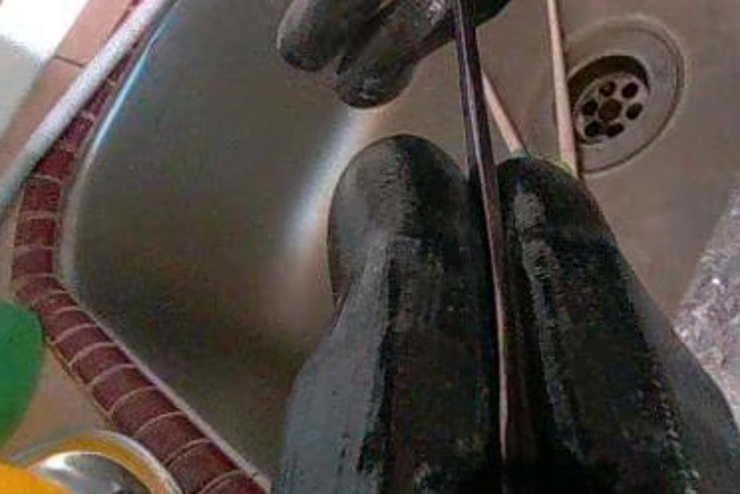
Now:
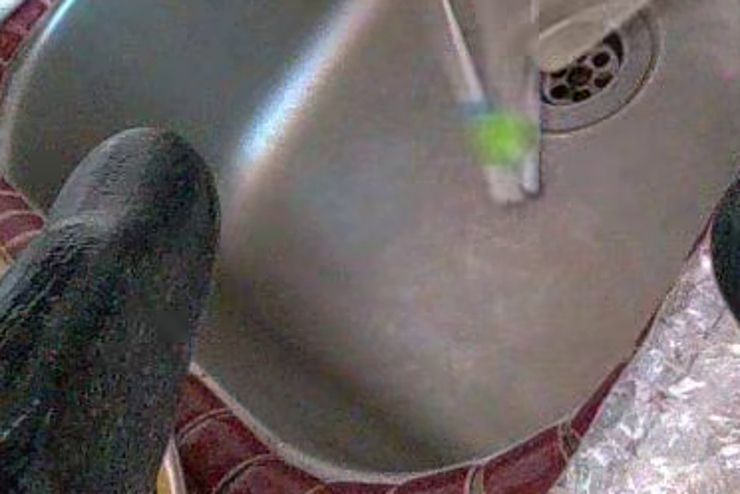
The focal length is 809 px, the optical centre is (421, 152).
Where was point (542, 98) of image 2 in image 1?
[576, 139]
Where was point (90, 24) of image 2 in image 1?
[134, 133]
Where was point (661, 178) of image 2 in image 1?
[703, 206]
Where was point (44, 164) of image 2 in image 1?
[104, 274]
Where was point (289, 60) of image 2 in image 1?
[328, 134]
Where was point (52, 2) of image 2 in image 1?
[97, 118]
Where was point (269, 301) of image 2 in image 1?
hidden
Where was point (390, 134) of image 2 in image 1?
hidden
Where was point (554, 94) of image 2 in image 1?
[588, 132]
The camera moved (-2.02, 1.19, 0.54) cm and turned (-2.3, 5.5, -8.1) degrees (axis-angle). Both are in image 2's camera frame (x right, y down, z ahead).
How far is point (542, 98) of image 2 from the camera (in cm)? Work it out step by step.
Match in image 1: (576, 139)
Lens distortion: small
Without the rotation = (576, 139) rotated by (2.3, -5.5, 8.1) degrees = (500, 123)
Disparity in x = 500 − 542 = -42 px
Pixels from centre = 500 − 421 = 79 px
Depth = (focal length × move right − pixels from centre × move ahead) / disparity = (809 × (-2.02) − 79 × 0.54) / (-42) = (-1634.18 − 42.66) / (-42) = -1676.84 / (-42) = 39.9 cm
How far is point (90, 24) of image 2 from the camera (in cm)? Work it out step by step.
Match in image 1: (134, 133)
Lens distortion: small
Without the rotation = (134, 133) rotated by (2.3, -5.5, 8.1) degrees = (51, 51)
Disparity in x = 51 − 90 = -39 px
Pixels from centre = 51 − 421 = -370 px
Depth = (focal length × move right − pixels from centre × move ahead) / disparity = (809 × (-2.02) − (-370) × 0.54) / (-39) = (-1634.18 − (-199.8)) / (-39) = -1434.38 / (-39) = 36.8 cm
